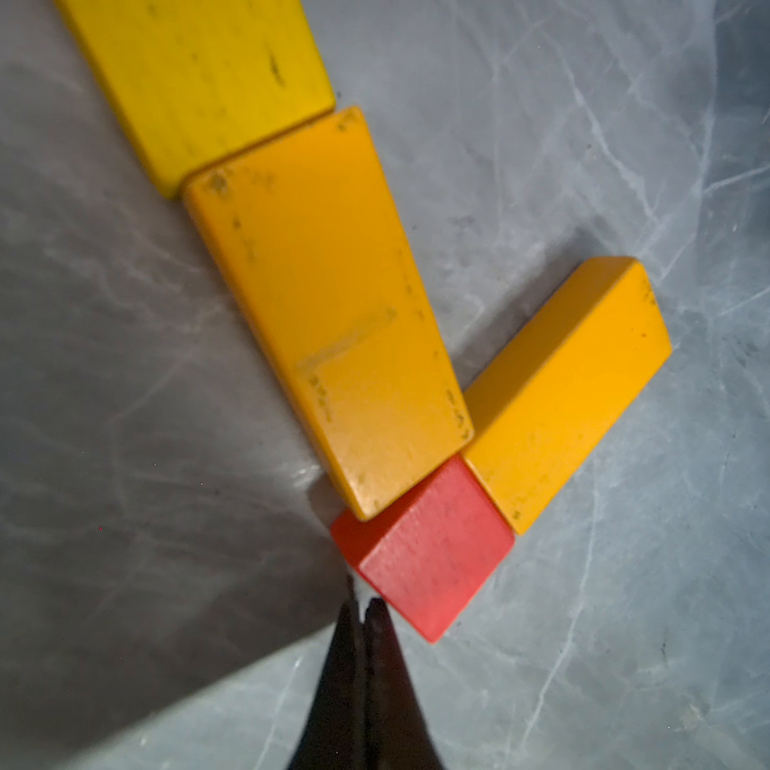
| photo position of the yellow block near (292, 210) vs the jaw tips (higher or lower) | Higher. |
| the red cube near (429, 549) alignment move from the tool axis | Right by 1.3 centimeters, up by 1.6 centimeters. |
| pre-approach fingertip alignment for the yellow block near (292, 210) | Left by 1.2 centimeters, up by 8.0 centimeters. |
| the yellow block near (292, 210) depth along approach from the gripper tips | 0.9 centimeters. |
